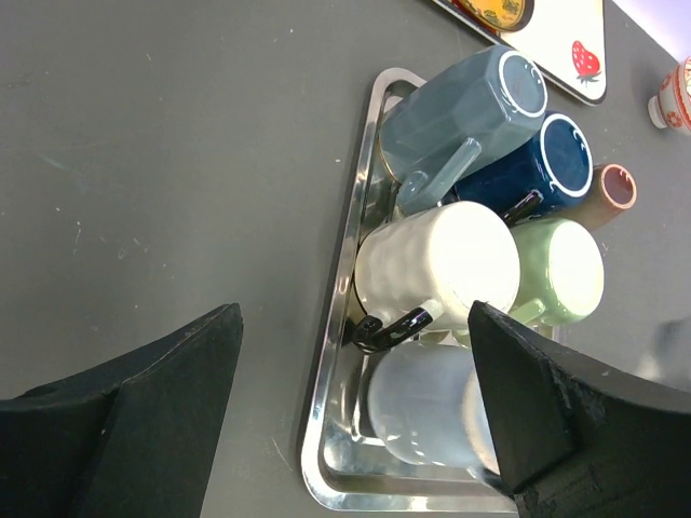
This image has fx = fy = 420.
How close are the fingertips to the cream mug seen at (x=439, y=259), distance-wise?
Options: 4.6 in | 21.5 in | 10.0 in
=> 4.6 in
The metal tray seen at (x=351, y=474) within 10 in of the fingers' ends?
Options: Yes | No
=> Yes
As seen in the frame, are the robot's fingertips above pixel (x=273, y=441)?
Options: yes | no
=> yes
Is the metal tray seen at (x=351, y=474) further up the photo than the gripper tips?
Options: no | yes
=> no
